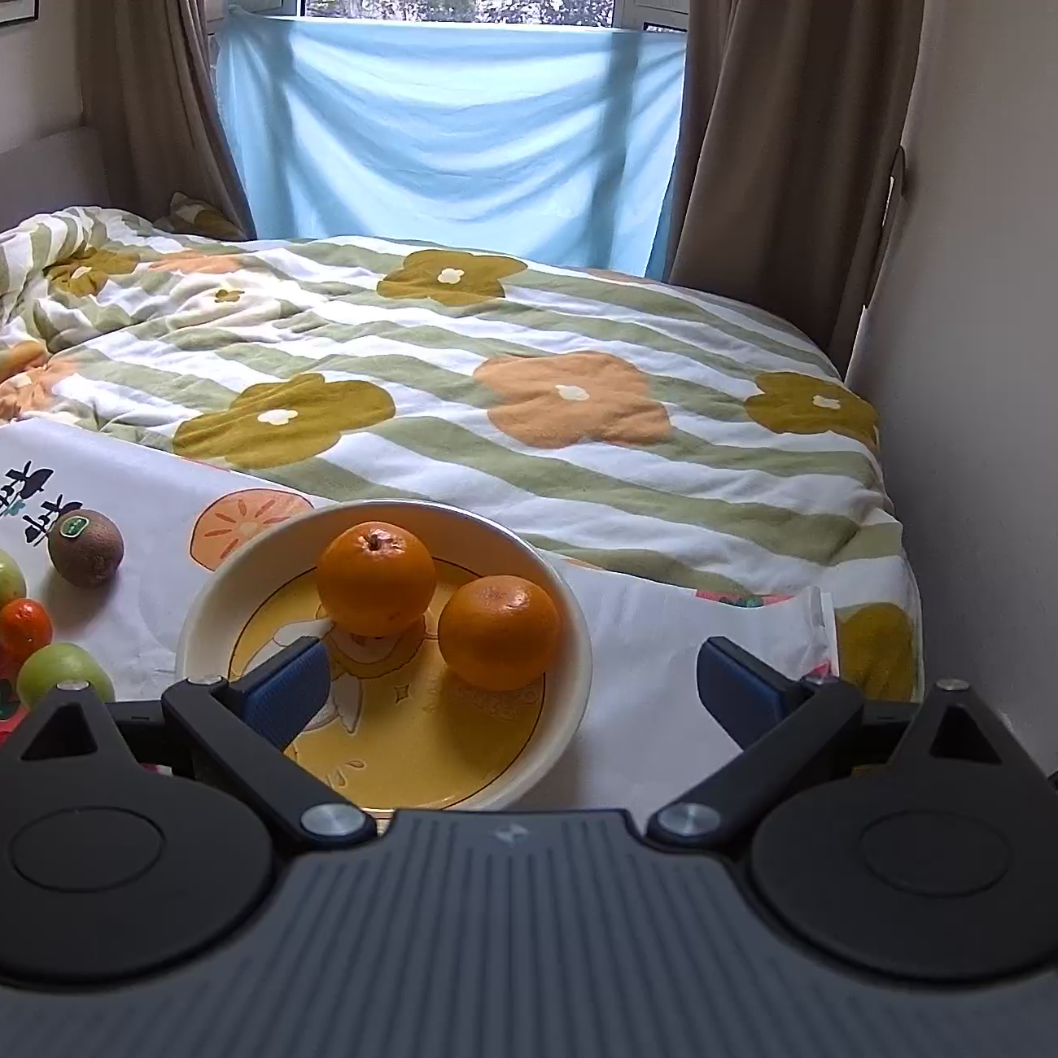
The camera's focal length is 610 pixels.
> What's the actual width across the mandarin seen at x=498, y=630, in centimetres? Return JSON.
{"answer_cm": 5.7}
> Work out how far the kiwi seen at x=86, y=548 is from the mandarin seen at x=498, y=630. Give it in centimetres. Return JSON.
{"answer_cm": 25.2}
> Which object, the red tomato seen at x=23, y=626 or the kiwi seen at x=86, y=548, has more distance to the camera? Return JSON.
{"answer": "kiwi"}
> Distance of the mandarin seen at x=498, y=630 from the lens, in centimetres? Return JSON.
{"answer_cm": 26.8}
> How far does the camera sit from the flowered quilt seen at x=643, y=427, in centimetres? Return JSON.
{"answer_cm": 81.6}
